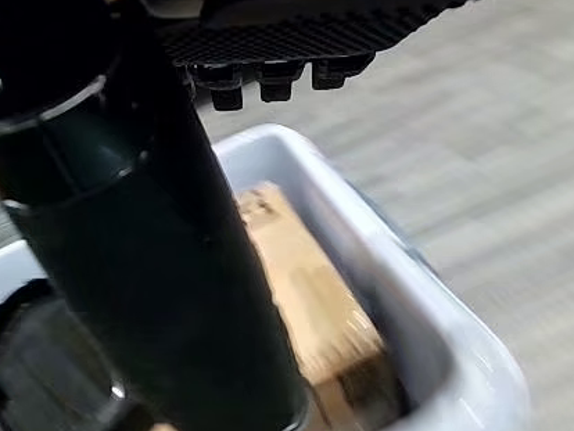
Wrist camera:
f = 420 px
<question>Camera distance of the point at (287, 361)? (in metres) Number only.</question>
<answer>0.088</answer>
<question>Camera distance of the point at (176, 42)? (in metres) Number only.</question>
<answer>0.063</answer>
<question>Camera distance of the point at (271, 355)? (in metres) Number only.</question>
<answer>0.082</answer>
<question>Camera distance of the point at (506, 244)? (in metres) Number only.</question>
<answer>0.863</answer>
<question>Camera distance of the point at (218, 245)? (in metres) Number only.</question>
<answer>0.067</answer>
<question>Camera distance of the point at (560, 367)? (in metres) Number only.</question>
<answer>0.654</answer>
